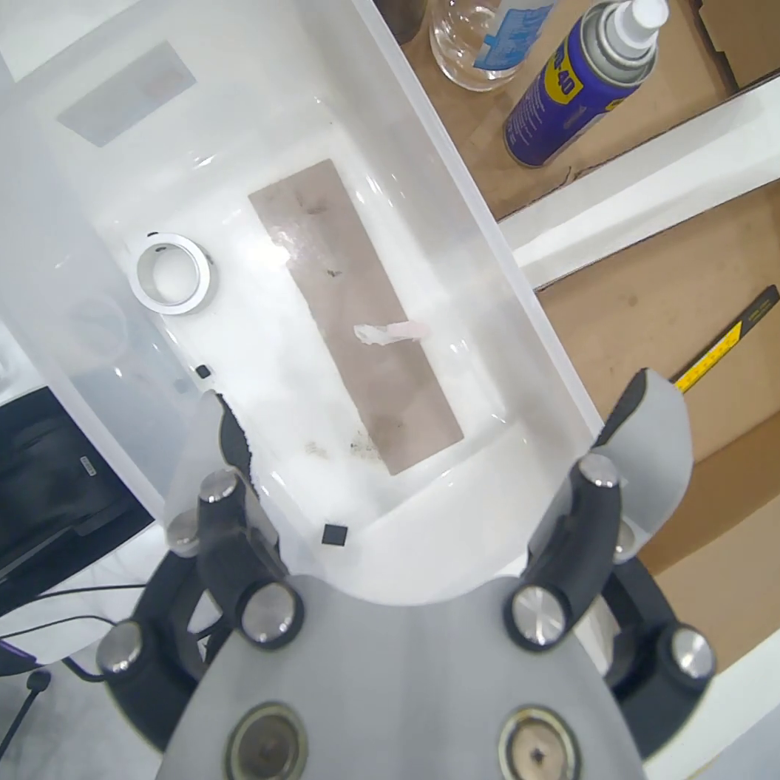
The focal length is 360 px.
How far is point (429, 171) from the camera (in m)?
0.168
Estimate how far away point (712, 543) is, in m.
0.239
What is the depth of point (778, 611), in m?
0.352
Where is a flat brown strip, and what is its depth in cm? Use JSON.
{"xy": [359, 327], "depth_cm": 24.6}
